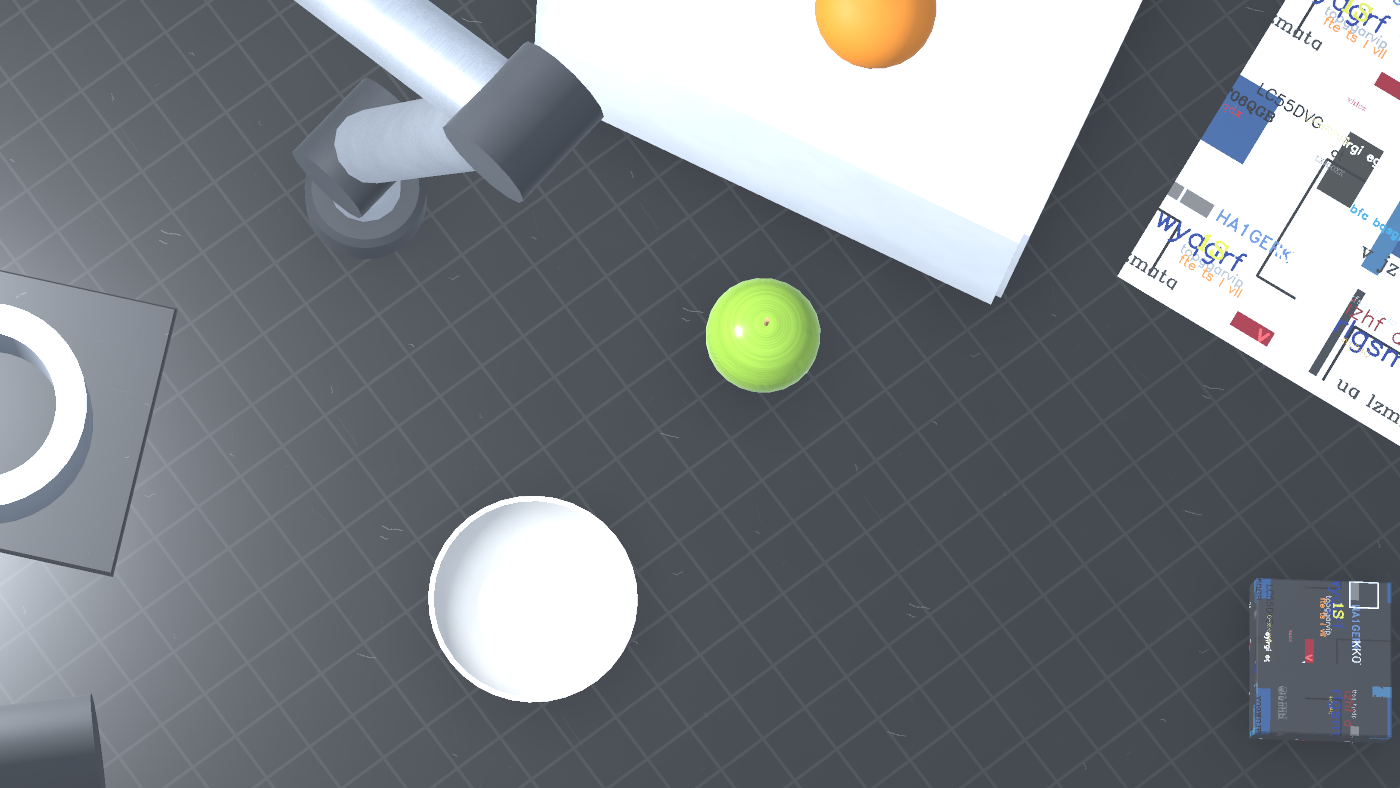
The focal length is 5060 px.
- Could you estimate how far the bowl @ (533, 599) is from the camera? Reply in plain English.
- The estimated depth of the bowl @ (533, 599) from the camera is 2.87 metres.
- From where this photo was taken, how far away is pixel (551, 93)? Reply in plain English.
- The depth of pixel (551, 93) is 2.42 metres.
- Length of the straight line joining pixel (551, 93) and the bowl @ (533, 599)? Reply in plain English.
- A string stretched from pixel (551, 93) to the bowl @ (533, 599) would measure 0.52 metres.
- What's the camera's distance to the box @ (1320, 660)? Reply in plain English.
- From where the picture was taken, the box @ (1320, 660) is about 2.86 metres away.
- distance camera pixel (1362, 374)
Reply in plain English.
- From where the picture was taken, pixel (1362, 374) is about 2.92 metres away.
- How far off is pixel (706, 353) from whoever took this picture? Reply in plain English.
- The picture puts pixel (706, 353) at a depth of 2.90 metres.
